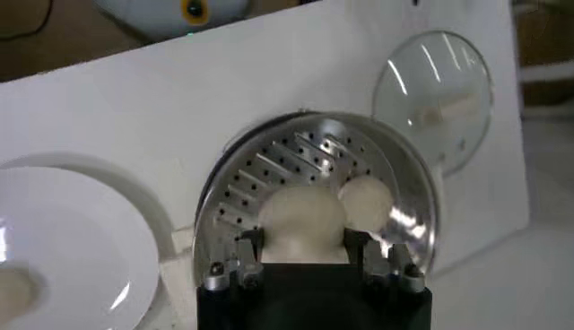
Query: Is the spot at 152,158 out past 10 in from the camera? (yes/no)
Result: yes
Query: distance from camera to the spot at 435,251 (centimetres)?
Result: 36.8 cm
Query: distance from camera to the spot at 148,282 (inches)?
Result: 18.8 in
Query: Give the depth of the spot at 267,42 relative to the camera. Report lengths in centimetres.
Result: 48.4 cm
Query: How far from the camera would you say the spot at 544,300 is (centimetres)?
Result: 53.4 cm
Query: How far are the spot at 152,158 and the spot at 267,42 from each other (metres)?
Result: 0.264 m
